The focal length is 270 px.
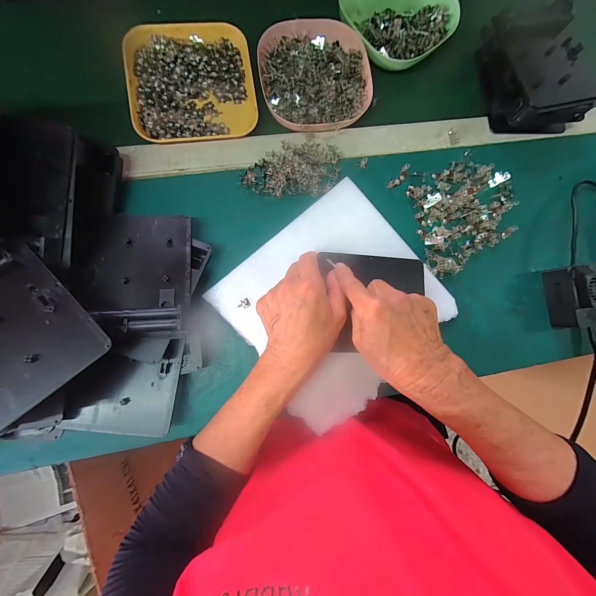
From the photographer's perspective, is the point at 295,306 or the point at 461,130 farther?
the point at 461,130

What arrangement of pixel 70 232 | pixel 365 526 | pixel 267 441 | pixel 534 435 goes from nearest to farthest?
pixel 365 526 < pixel 534 435 < pixel 70 232 < pixel 267 441

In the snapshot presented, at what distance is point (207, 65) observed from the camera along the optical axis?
0.334 metres

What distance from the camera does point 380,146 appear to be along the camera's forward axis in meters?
0.348

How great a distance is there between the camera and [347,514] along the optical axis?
0.187 m

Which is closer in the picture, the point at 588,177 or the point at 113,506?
the point at 588,177

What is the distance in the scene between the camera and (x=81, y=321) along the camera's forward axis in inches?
8.98

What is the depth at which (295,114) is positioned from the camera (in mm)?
325

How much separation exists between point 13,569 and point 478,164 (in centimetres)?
123.6

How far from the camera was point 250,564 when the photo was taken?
0.577 ft

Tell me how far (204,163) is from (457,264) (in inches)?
13.39

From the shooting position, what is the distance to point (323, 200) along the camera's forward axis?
1.067ft

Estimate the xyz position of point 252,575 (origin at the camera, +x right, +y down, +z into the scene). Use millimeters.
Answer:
(-29, 178, 172)

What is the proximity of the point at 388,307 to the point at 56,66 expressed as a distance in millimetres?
526

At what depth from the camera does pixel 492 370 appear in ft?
1.120

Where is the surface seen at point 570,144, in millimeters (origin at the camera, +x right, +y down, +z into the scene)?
(380, -214, 374)

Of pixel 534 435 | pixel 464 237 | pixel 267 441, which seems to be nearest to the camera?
pixel 534 435

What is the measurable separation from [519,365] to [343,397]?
0.237 meters

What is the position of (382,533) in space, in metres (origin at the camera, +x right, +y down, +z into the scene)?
(0.056, 0.155, 0.176)

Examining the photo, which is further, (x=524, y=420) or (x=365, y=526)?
(x=524, y=420)

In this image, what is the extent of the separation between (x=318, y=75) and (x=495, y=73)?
0.237 m

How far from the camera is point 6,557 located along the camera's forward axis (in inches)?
24.84

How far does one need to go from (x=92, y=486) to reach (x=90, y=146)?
469 mm
